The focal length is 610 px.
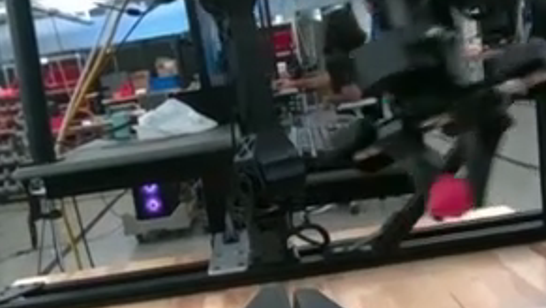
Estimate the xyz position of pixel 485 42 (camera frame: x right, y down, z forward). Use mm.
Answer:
(153, -80, 461)

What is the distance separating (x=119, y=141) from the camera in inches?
51.48

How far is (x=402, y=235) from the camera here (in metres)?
0.780

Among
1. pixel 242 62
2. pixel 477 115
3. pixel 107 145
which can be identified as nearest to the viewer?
pixel 477 115

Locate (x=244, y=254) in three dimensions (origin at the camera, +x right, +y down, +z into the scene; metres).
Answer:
(-0.039, 0.137, 0.817)

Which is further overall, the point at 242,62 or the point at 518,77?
the point at 242,62

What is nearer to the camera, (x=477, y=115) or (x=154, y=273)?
(x=477, y=115)

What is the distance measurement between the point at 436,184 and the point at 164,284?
42.0 centimetres

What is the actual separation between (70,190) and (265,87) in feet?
1.838

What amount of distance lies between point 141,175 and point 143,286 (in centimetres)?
37.7

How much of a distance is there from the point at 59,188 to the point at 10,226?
10.070 feet

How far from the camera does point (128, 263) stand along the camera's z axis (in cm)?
85.4

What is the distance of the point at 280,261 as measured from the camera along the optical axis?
2.554 feet

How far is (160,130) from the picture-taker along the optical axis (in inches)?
52.47

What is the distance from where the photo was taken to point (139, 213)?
3.464 meters

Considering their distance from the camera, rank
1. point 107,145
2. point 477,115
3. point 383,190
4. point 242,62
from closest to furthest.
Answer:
1. point 477,115
2. point 242,62
3. point 383,190
4. point 107,145

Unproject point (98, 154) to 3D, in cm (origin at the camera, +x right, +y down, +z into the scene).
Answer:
(-34.2, 0.2, 117.0)

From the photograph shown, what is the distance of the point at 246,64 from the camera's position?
0.715 meters

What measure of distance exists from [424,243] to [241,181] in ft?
0.805

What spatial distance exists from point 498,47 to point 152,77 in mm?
3821

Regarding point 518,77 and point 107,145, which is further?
point 107,145

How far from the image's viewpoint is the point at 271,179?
28.94 inches

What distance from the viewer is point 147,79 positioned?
162.48 inches
